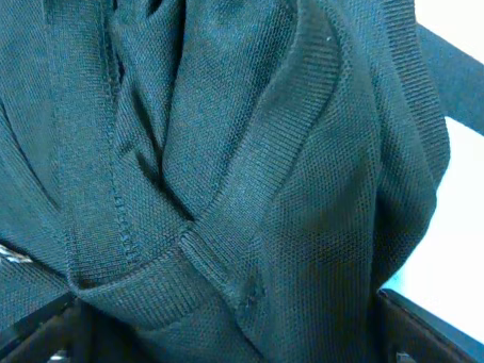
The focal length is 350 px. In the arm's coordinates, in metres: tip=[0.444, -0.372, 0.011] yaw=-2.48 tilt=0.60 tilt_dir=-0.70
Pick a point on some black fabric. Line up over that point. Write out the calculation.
Black fabric: at (186, 138)
Going straight down, the gripper lands at: (230, 307)
Error right in the picture ≈ -0.011 m
Error up in the picture ≈ 0.046 m
Picture right, in the arm's axes = (cos(yaw), sin(yaw)) = (cos(-2.48), sin(-2.48)) = (-0.789, -0.614)
Picture up, in the arm's axes = (-sin(yaw), cos(yaw)) = (0.614, -0.789)
Move = error right × picture right + error up × picture up = -0.011 × (-0.789, -0.614) + 0.046 × (0.614, -0.789) = (0.037, -0.030) m
Target = tip + move = (0.444, -0.372) + (0.037, -0.030) = (0.481, -0.402) m
Length of the move = √(0.037² + (-0.030)²) = 0.048 m
Lined up before moving (within 0.02 m)? 0.048 ≥ 0.02, so no
